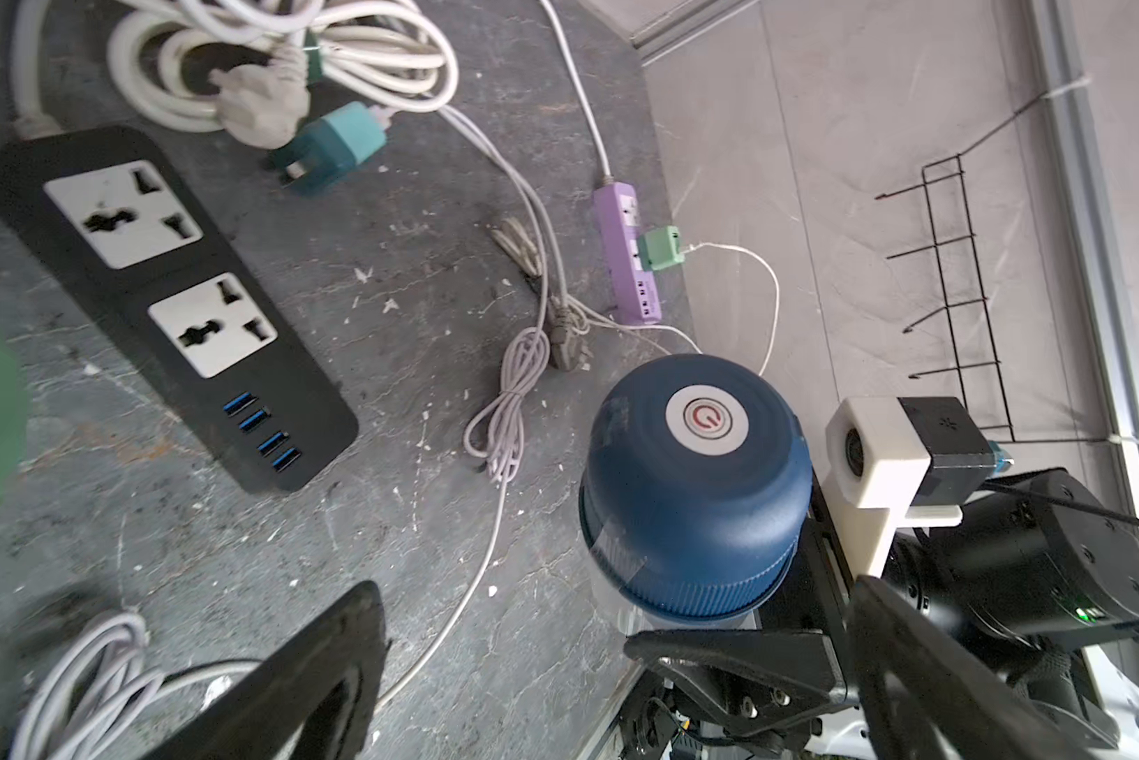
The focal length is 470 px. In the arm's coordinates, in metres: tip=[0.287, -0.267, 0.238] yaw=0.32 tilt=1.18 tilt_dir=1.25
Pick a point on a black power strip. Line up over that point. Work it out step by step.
Black power strip: at (91, 195)
Where the gripper would land: (212, 573)
Offset right in the image ≈ -0.081 m
Offset up in the image ≈ 0.128 m
Image right, in the arm's axes = (cos(yaw), sin(yaw)) = (cos(0.32), sin(0.32)) = (0.949, 0.315)
Image up, in the arm's axes = (-sin(yaw), cos(yaw)) = (-0.315, 0.949)
Move = offset right · image right + offset up · image up = -0.081 · (0.949, 0.315) + 0.128 · (-0.315, 0.949) = (-0.117, 0.096) m
Goal = tip + move = (0.287, -0.267) + (-0.117, 0.096) = (0.170, -0.171) m
Distance to move = √((-0.117)² + 0.096²) = 0.151 m
Lined up before moving (within 0.02 m)? 0.151 ≥ 0.02, so no
